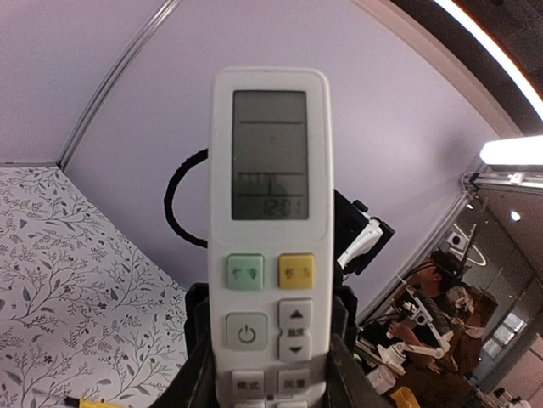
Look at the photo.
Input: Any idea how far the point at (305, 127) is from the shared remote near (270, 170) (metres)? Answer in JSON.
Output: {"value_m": 0.016}
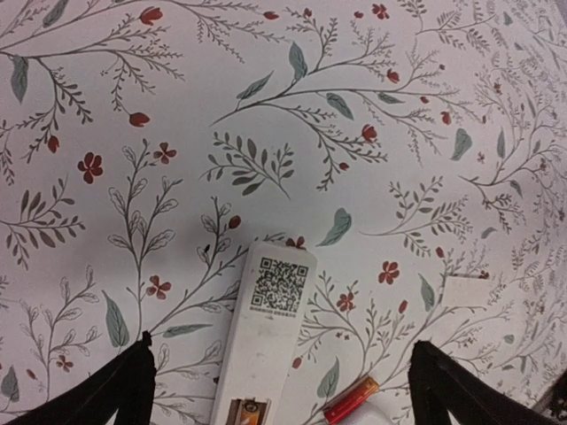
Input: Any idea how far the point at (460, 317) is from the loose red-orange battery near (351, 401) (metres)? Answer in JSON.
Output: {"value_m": 0.113}
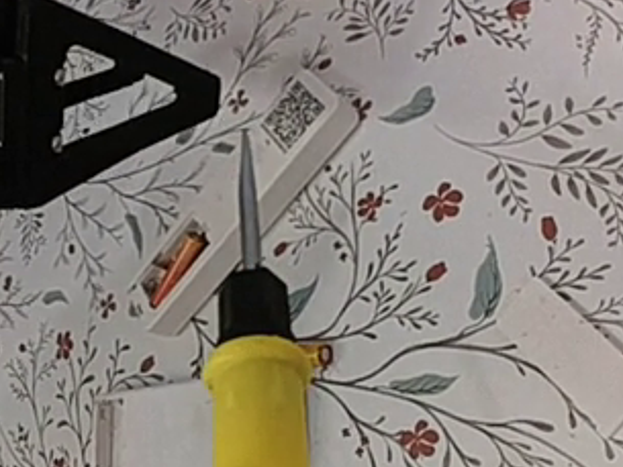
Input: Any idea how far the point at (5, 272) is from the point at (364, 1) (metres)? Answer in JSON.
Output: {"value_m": 0.324}
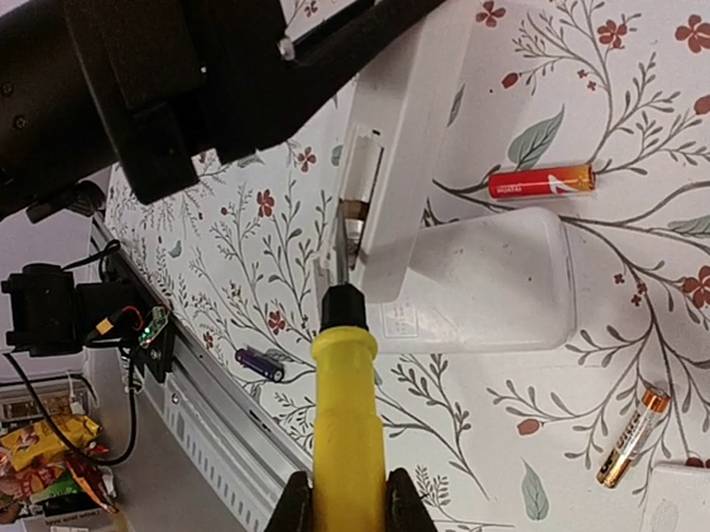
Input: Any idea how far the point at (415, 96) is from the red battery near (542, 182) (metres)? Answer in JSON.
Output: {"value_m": 0.063}
